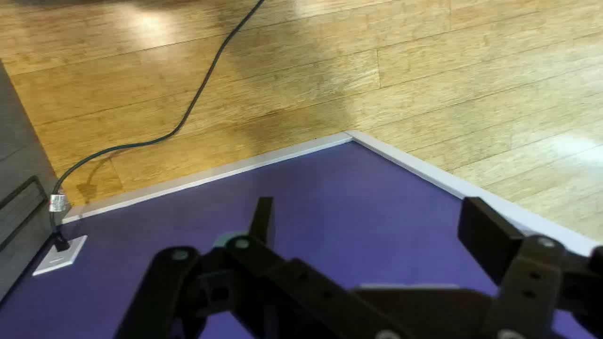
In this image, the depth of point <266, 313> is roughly 10 cm.
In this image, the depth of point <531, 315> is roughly 8 cm.
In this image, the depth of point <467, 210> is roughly 16 cm.
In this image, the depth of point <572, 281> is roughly 11 cm.
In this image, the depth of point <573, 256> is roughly 11 cm.
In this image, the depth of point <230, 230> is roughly 78 cm.
